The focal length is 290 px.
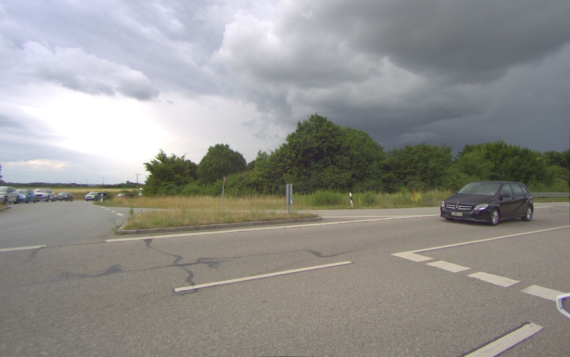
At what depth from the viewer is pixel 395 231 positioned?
8.34 m

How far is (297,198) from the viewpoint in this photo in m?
21.1

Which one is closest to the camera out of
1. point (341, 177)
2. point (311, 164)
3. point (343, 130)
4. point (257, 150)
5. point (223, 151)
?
point (341, 177)

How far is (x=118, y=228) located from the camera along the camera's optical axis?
7823 mm

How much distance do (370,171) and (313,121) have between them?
28.4ft

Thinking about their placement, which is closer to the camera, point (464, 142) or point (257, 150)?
point (257, 150)

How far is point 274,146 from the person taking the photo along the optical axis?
1288 inches

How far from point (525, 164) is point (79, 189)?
315 ft

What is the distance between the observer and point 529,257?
5775mm

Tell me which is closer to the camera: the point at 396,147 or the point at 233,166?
the point at 396,147

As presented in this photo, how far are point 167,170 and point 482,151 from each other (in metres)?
41.5

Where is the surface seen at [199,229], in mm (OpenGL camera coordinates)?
(-2521, -1349, -8408)

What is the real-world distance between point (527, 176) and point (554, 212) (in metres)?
27.7

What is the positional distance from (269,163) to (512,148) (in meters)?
30.4

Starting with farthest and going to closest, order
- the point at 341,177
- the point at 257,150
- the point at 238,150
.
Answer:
the point at 238,150, the point at 257,150, the point at 341,177

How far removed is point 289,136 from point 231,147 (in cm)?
2028

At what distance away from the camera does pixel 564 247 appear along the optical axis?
666 centimetres

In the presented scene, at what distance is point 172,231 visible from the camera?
7834 mm

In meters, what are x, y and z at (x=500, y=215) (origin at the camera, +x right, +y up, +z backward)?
(8.15, -1.28, -11.15)

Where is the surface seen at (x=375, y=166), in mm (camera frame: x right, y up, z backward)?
(9238, 1410, -30757)

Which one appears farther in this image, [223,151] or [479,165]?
[223,151]

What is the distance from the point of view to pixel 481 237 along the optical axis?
763 cm

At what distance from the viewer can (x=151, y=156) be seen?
38.6 meters
